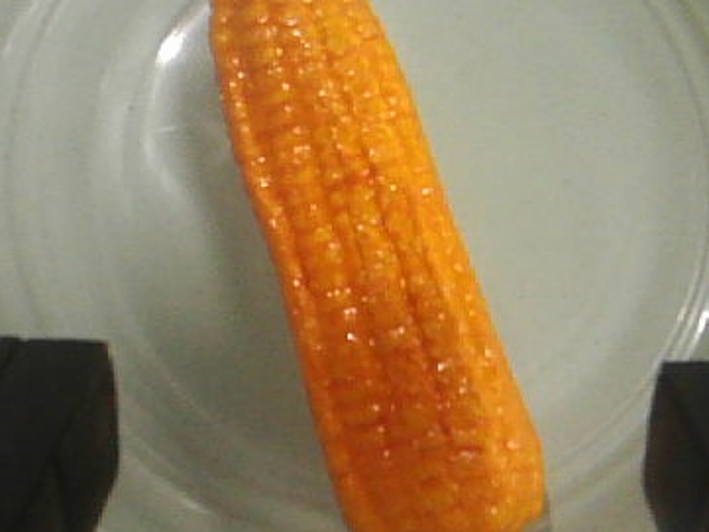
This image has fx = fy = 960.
Check which of point column 478, row 452 and point column 42, row 425 is farther from the camera.
Point column 478, row 452
How far would I have to move to get from point column 330, row 364 to point column 42, row 425 in a straight line in cm?
~9.3cm
Work out how far point column 330, row 364 is from the camera's viewpoint. In cm, please.
~18.3cm
How far is point column 686, row 79 from where the picture was taken in cm?
~22.8cm
Estimate depth: point column 468, row 148. In cm, please.
~22.6cm
What's the straight distance from point column 232, row 275 over to point column 686, row 79 in cm?
~11.8cm
